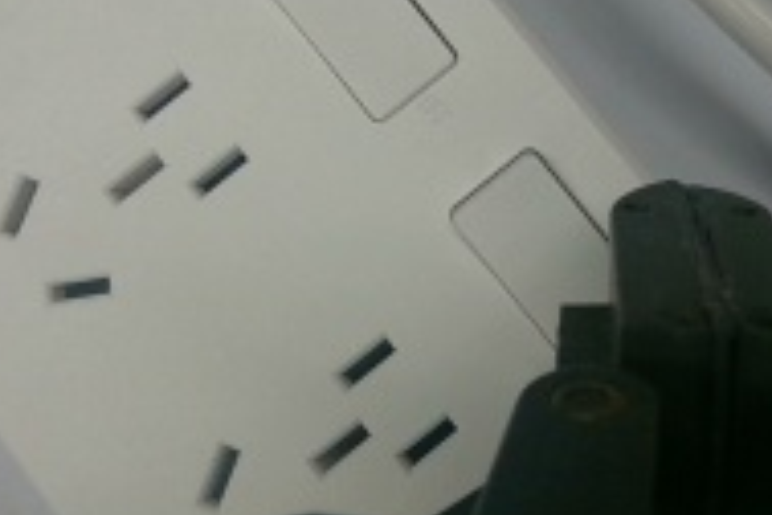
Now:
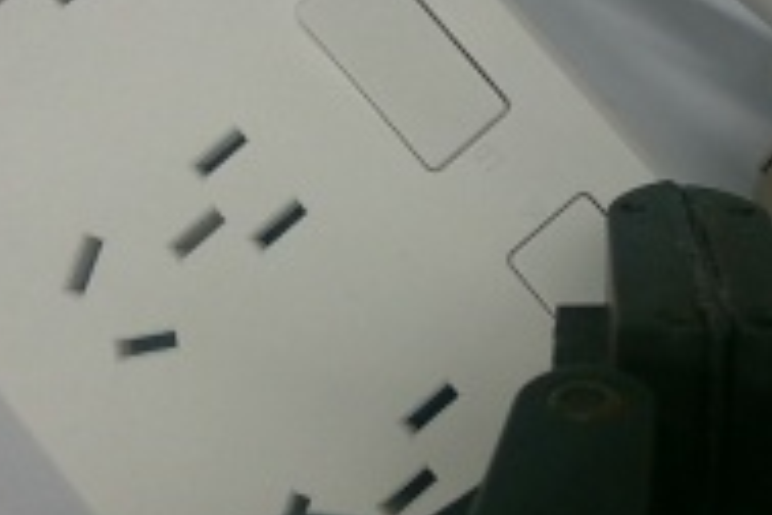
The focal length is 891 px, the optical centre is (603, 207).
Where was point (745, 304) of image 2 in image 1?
on the gripper
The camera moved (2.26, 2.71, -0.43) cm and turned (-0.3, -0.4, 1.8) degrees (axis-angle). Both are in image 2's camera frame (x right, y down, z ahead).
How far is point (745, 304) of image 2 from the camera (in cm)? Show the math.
Same point in image 1: it moves with the camera, so can't triangulate
Depth by eye: about 7.8 cm
